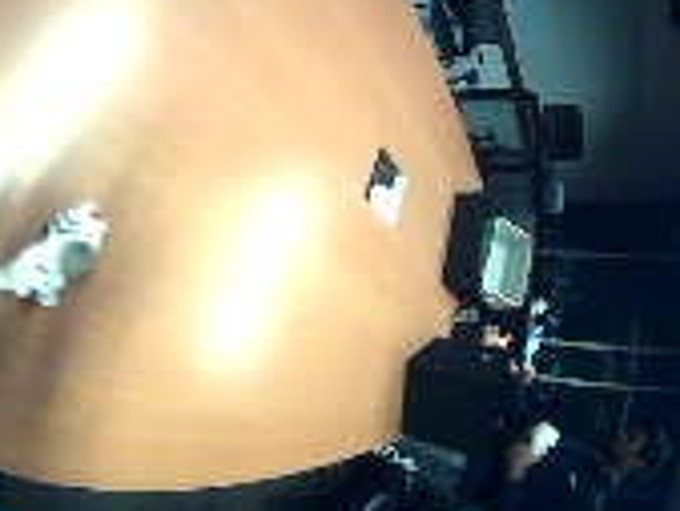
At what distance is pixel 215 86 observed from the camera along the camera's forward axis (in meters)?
0.363

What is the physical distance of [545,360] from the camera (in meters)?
3.381

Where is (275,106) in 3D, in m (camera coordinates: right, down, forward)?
(-0.107, -0.245, 0.451)

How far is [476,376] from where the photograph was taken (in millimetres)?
734

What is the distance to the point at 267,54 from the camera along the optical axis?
16.63 inches

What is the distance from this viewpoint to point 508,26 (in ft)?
5.585

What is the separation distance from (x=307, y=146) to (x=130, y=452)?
55.6cm

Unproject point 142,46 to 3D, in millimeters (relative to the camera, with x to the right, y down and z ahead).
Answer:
(-249, -256, 272)

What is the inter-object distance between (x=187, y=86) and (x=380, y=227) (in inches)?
20.31

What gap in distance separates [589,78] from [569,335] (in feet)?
10.844

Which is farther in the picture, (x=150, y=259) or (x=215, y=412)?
(x=215, y=412)

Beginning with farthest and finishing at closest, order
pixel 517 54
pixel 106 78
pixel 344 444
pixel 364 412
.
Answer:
1. pixel 517 54
2. pixel 364 412
3. pixel 344 444
4. pixel 106 78

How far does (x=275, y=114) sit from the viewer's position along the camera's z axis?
452 millimetres

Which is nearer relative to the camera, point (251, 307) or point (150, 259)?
point (150, 259)

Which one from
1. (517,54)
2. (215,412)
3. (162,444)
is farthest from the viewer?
(517,54)

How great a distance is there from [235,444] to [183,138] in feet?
1.561

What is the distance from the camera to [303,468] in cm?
56.3

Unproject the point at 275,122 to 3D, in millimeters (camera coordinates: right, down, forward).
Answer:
(-106, -216, 454)

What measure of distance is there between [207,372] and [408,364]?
0.647m

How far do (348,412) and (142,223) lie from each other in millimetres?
600

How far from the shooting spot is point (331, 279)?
59.7 centimetres

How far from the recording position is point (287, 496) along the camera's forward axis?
4.767ft
